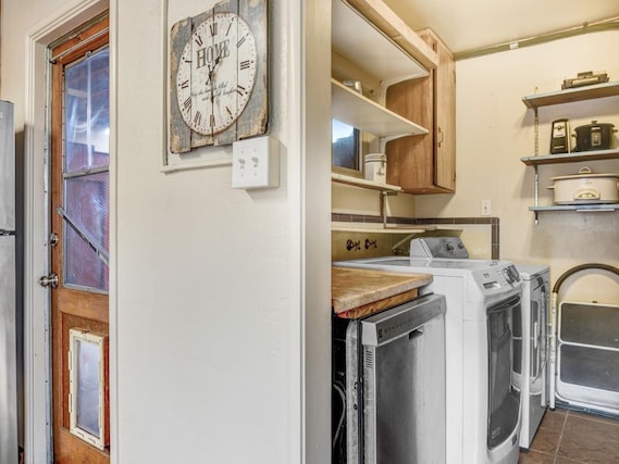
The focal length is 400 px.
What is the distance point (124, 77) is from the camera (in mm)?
1362

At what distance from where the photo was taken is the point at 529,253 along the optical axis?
8.95 feet

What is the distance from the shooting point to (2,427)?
1691 millimetres

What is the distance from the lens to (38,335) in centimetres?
187

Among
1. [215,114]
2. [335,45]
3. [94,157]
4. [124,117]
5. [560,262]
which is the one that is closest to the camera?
[215,114]

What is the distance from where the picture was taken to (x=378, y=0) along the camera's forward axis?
190 cm

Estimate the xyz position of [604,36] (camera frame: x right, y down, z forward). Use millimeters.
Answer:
(1840, -1222, 2475)

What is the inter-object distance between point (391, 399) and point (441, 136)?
1.99 meters

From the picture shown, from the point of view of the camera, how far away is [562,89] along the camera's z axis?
2455 millimetres

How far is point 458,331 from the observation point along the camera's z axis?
1583mm

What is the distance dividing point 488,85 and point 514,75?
164mm

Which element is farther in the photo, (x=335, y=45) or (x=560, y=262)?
(x=560, y=262)

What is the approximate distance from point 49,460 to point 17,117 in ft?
5.49

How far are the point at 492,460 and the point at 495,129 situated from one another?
2.14m

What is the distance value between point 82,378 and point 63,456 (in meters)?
0.44

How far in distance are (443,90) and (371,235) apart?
1.12 m

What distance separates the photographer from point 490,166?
2871mm

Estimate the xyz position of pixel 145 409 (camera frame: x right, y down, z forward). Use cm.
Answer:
(-54, 58, 130)

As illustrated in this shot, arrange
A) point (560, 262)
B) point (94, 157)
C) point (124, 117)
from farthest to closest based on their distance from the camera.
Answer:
point (560, 262) > point (94, 157) > point (124, 117)

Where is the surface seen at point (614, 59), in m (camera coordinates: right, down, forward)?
(1.89, -1.07, 2.46)

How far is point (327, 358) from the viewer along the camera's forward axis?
3.46 feet

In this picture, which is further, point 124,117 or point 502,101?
point 502,101

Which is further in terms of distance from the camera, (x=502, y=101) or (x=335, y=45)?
(x=502, y=101)
